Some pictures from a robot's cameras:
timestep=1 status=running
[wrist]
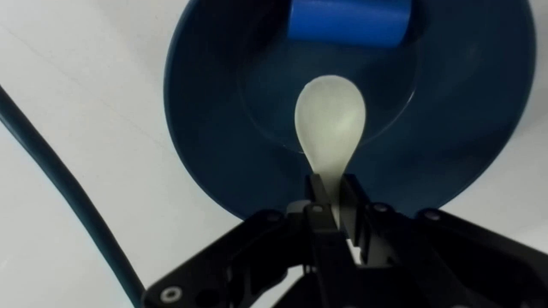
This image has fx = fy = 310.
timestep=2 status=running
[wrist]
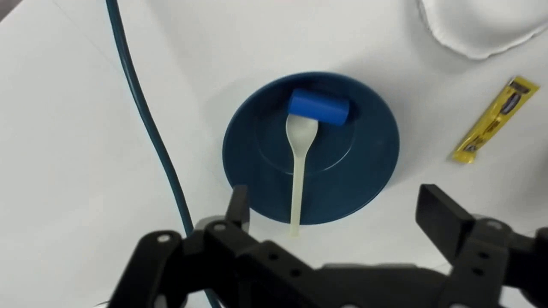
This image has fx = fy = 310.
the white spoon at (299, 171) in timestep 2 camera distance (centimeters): 36.7
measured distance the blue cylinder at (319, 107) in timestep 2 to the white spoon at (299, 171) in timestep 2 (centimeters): 8.4
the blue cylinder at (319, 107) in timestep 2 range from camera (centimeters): 31.9
